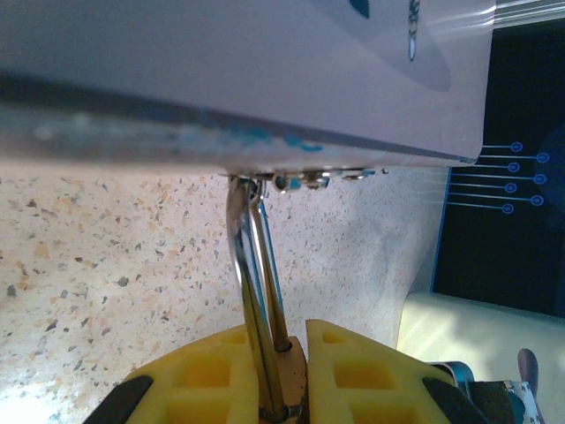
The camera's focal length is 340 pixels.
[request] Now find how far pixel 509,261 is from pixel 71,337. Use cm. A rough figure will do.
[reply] 65cm
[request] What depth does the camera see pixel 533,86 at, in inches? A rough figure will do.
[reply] 23in
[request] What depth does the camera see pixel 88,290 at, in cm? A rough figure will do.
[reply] 10cm
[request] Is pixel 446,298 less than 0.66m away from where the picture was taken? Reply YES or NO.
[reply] YES
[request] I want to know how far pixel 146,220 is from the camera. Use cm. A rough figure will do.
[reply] 12cm
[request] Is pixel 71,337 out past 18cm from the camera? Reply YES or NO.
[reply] NO
